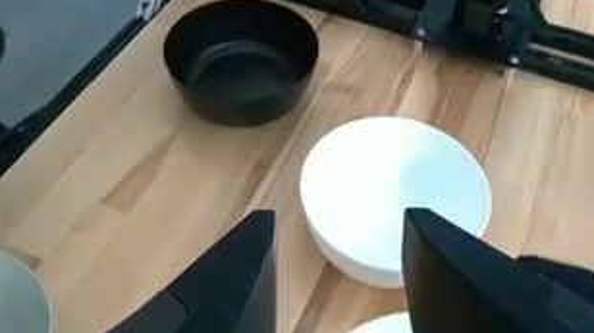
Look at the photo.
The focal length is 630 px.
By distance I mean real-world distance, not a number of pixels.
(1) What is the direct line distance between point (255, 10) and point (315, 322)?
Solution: Approx. 35.8 cm.
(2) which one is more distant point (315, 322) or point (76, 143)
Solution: Point (76, 143).
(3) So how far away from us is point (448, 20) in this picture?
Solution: Approx. 70.4 cm.
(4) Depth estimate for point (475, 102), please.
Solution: Approx. 66.8 cm.
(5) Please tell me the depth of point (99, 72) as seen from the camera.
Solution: Approx. 67.7 cm.
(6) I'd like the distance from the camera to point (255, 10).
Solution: Approx. 69.3 cm.
